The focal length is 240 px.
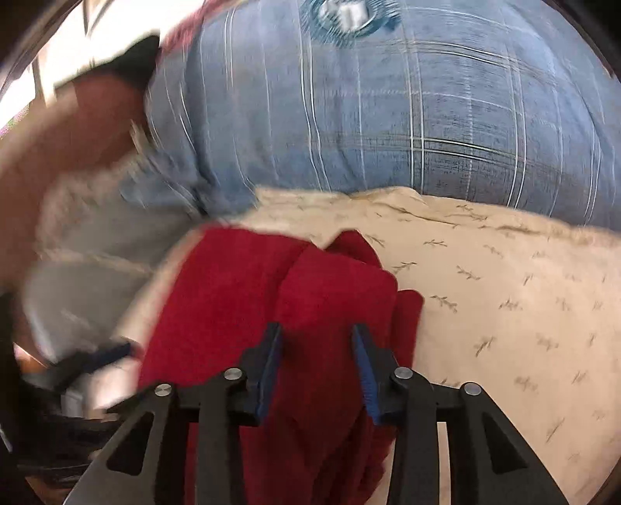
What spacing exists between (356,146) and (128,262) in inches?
16.24

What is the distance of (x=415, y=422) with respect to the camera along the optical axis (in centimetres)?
5.2

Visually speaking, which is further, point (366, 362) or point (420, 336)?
point (420, 336)

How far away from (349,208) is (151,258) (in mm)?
345

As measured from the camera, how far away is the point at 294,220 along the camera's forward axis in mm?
338

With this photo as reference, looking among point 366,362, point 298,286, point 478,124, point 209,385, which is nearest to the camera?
point 209,385

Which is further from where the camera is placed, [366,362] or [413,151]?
[413,151]

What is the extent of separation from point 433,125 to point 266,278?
0.885ft

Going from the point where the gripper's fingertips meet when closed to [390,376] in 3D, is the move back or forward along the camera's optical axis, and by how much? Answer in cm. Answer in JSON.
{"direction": "back", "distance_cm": 5.5}

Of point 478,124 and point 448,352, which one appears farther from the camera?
point 478,124

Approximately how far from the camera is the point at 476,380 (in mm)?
128

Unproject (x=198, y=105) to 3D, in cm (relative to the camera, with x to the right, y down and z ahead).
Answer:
(-23.2, -31.6, 35.4)

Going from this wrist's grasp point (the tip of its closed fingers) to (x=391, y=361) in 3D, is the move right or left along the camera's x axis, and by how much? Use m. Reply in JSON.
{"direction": "right", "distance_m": 0.028}

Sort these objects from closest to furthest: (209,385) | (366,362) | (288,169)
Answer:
(209,385) → (366,362) → (288,169)

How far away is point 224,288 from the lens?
15.0 cm

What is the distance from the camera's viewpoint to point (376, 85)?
0.791 feet

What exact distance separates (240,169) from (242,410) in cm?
39.0

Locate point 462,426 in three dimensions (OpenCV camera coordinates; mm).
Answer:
(46, 50, 51)

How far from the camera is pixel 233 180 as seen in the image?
39.7cm

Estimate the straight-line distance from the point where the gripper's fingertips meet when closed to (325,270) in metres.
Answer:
0.043

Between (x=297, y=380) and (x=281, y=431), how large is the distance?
0.090 feet

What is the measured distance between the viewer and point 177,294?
6.05 inches

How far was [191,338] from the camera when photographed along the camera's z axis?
0.130m

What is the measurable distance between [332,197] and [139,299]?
0.353 meters

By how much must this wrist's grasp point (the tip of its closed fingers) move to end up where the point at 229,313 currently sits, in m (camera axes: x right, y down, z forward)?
(-0.053, -0.007, 0.009)

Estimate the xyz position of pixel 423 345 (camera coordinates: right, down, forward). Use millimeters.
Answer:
(83, 61, 163)

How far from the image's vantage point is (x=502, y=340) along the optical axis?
13.9 centimetres
